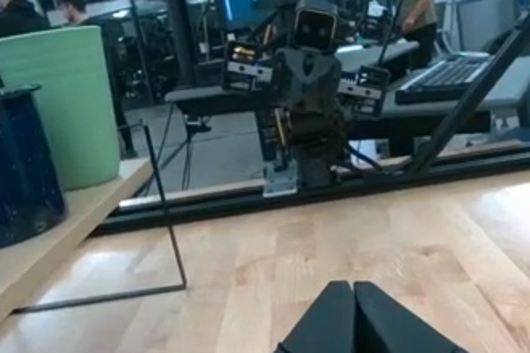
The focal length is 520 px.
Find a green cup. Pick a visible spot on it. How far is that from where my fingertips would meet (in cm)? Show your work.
Where the fingertips would meet: at (353, 309), depth ≈ 11.0 cm
Green cup: at (52, 58), depth ≈ 38.5 cm
Ahead = object depth − fingertip depth = 38.5 − 11.0 = 27.5 cm
Right of the fingertips ≈ -19.8 cm
Down from the fingertips ≈ -13.7 cm
Straight-line distance = √(ahead² + right² + down²) = √(27.5² + (-19.8)² + (-13.7)²) = 36.6 cm
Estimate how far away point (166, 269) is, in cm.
61.9
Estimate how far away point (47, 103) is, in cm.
39.8
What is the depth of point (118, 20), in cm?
406.1
